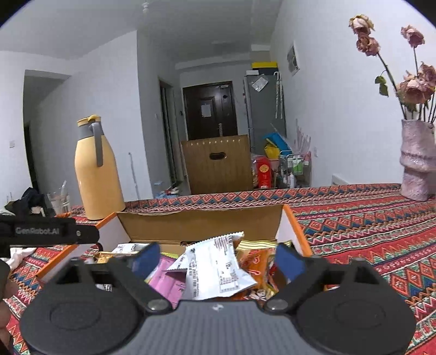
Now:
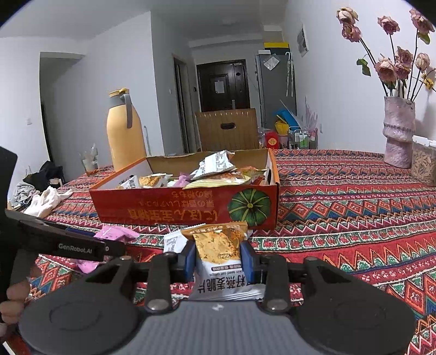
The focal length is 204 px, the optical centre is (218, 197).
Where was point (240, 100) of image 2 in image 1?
[227, 124]
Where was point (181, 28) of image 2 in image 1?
[167, 49]
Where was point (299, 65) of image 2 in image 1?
[289, 85]
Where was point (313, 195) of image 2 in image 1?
hidden
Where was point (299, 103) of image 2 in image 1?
[289, 125]
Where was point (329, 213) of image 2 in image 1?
hidden
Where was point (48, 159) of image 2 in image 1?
[30, 185]
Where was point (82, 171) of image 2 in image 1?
hidden
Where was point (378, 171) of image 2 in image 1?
[403, 213]
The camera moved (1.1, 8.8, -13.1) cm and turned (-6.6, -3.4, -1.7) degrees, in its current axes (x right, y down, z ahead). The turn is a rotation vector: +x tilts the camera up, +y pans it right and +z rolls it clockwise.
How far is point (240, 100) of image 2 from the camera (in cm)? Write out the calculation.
Same point in image 1: (227, 124)
Lens distortion: too large to triangulate
Estimated depth ≈ 441.3 cm
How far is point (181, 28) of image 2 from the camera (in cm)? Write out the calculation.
Same point in image 1: (167, 49)
Lens distortion: too large to triangulate
Estimated depth ≈ 294.7 cm
